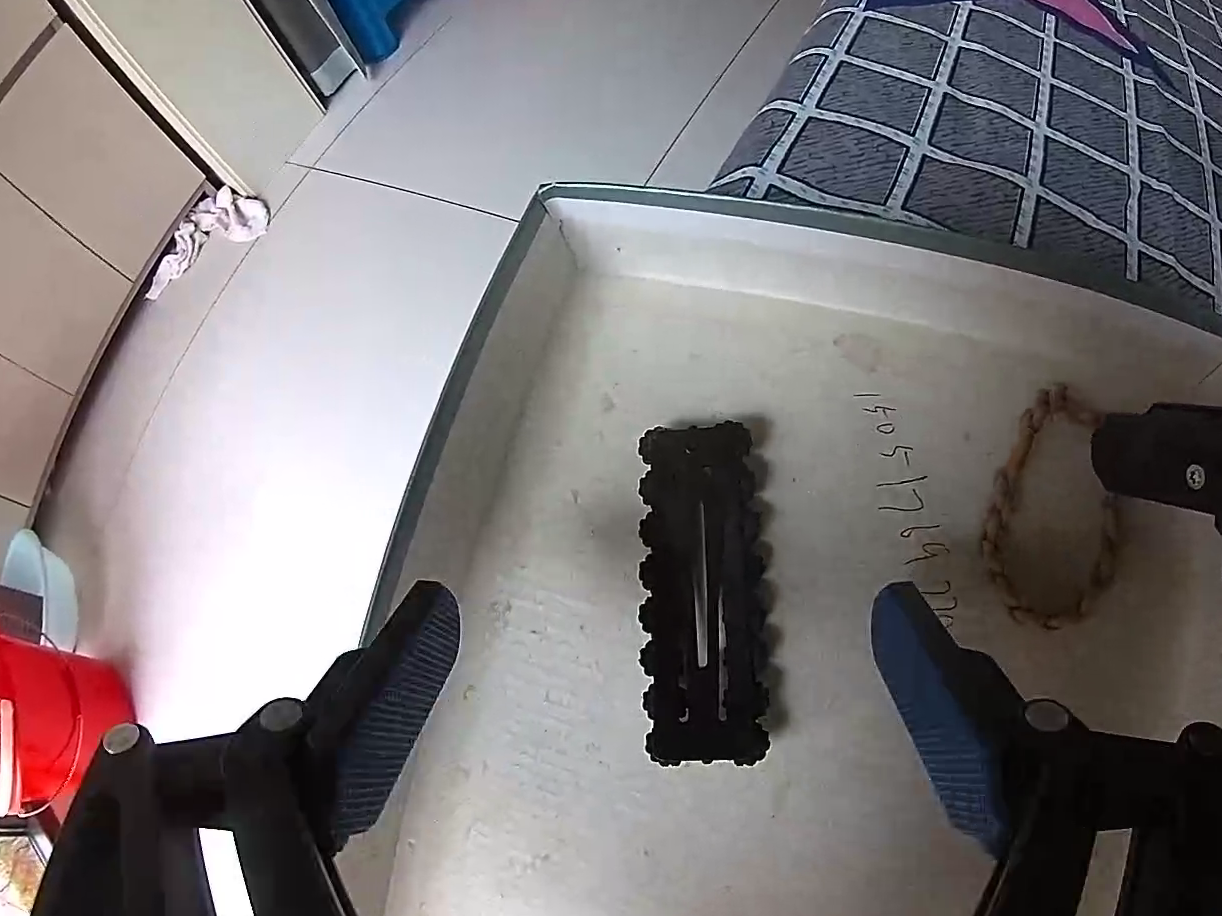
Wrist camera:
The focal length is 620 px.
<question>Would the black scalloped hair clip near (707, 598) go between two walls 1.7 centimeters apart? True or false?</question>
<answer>false</answer>
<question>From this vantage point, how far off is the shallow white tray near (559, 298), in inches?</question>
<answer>Depth: 6.8 inches.</answer>
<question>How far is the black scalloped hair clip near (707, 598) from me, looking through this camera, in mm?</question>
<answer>It's about 138 millimeters away.</answer>
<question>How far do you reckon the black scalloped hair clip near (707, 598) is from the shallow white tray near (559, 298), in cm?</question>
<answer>Looks like 9.3 centimeters.</answer>
